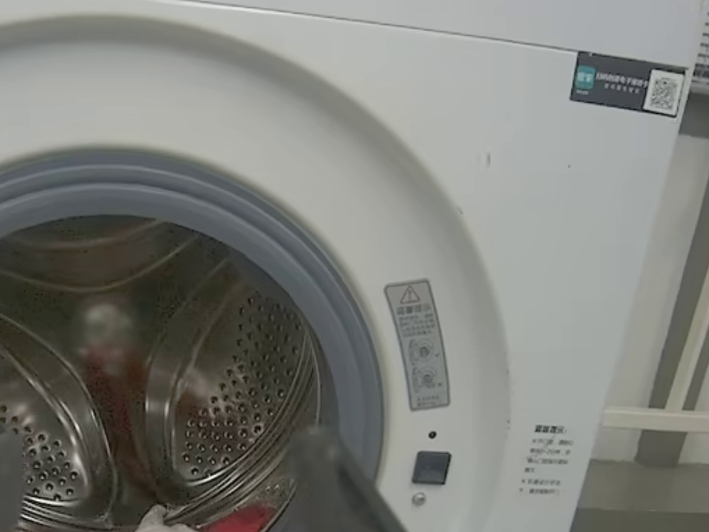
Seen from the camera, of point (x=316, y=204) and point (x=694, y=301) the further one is point (x=694, y=301).
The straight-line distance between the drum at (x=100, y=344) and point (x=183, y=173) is 41.6 centimeters.
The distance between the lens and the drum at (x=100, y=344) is 72.7 centimeters.
